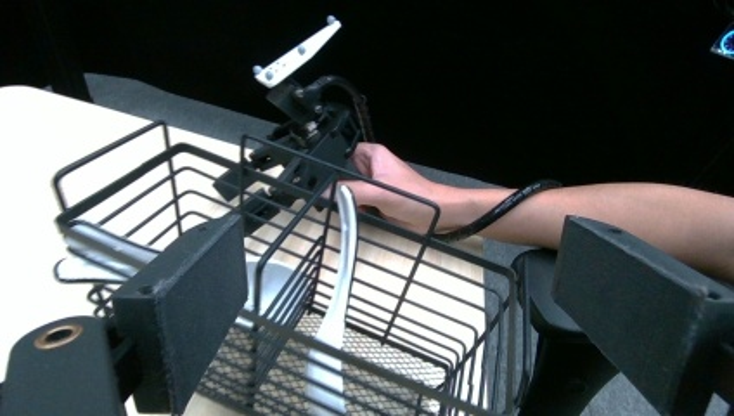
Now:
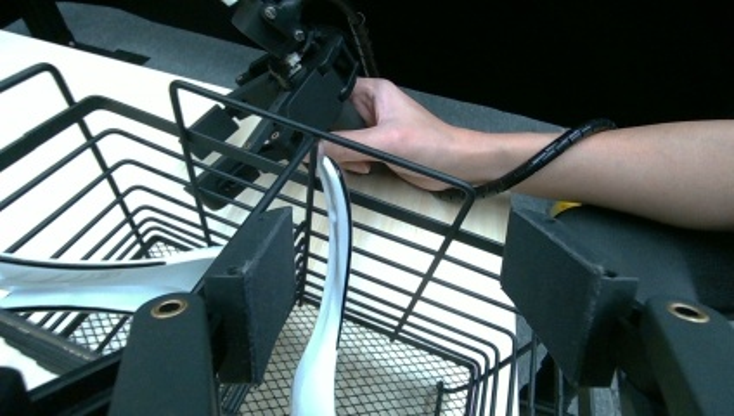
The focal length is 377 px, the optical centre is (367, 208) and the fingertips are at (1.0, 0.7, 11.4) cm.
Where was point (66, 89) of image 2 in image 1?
[167, 137]
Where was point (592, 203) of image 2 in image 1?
[546, 247]
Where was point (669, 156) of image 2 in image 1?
[600, 209]
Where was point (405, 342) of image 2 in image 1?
[393, 345]
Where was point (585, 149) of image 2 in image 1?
[536, 202]
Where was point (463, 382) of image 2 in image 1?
[439, 379]
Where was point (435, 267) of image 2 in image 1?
[415, 271]
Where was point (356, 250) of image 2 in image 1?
[358, 259]
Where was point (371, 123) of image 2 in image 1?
[367, 177]
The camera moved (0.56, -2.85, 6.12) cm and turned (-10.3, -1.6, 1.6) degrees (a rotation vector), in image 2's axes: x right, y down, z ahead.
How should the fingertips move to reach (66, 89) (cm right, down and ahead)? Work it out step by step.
In image 1: (167, 137)
Lens distortion: small
With the camera's turn undone = (167, 137) rotated by (10.3, 1.6, -1.6) degrees = (168, 71)
Shift in x = 168 - 66 = 102 px
Pixels from centre = 168 - 367 = -199 px
Depth = (focal length · move right - pixels from centre · move ahead) / shift = (377 · 0.56 - (-199) · 6.12) / 102 = (211.12 - (-1217.88)) / 102 = 1429 / 102 = 14.0 cm
Right of the camera = (x - centre x) · depth / focal length = (66 - 367) · 14.0 / 377 = -11.2 cm
Down from the camera = (y - centre y) · depth / focal length = (89 - 208) · 14.0 / 377 = -4.4 cm
Offset = (right, down, depth) - fingertips = (-11.2, -4.4, 14.0) - (1.0, 0.7, 11.4) = (-12.2, -5.1, 2.6) cm
If I closed now, would that point be between the fingertips? no
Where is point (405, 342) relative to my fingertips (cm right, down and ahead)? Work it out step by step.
In image 1: (393, 345)
Lens distortion: small
With the camera's turn undone = (393, 345) rotated by (10.3, 1.6, -1.6) degrees = (405, 272)
Shift in y = 272 - 342 = -70 px
Pixels from centre = 272 - 208 = 64 px
Depth = (focal length · move down - pixels from centre · move ahead) / shift = (377 · (-2.85) - 64 · 6.12) / (-70) = (-1074.45 - 391.68) / (-70) = -1466.13 / (-70) = 20.9 cm
Right of the camera = (x - centre x) · depth / focal length = (405 - 367) · 20.9 / 377 = 2.1 cm
Down from the camera = (y - centre y) · depth / focal length = (342 - 208) · 20.9 / 377 = 7.4 cm
Offset = (right, down, depth) - fingertips = (2.1, 7.4, 20.9) - (1.0, 0.7, 11.4) = (1.1, 6.7, 9.5) cm
If I closed now, would that point be between the fingertips? no
